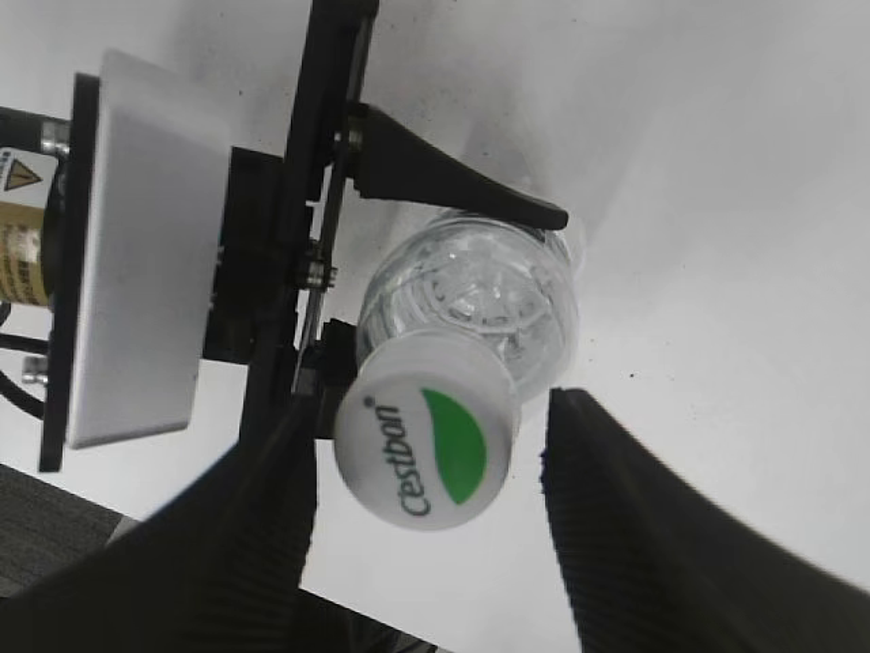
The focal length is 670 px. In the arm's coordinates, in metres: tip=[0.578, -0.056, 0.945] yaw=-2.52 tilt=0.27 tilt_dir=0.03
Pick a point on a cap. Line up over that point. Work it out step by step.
Cap: pixel (424, 450)
Going straight down, the gripper lands at: (431, 442)
Offset right in the picture ≈ 0.002 m
Offset up in the picture ≈ 0.006 m
Picture right, in the arm's axes = (cos(yaw), sin(yaw)) = (cos(-2.52), sin(-2.52)) = (-0.813, -0.582)
Picture up, in the arm's axes = (-sin(yaw), cos(yaw)) = (0.582, -0.813)
Move = offset right × picture right + offset up × picture up = 0.002 × (-0.813, -0.582) + 0.006 × (0.582, -0.813) = (0.002, -0.006) m
Goal = tip + move = (0.578, -0.056) + (0.002, -0.006) = (0.580, -0.062) m
Distance to move = √(0.002² + (-0.006)²) = 0.006 m
Lined up before the move (within 0.02 m)? 0.006 < 0.02, so yes
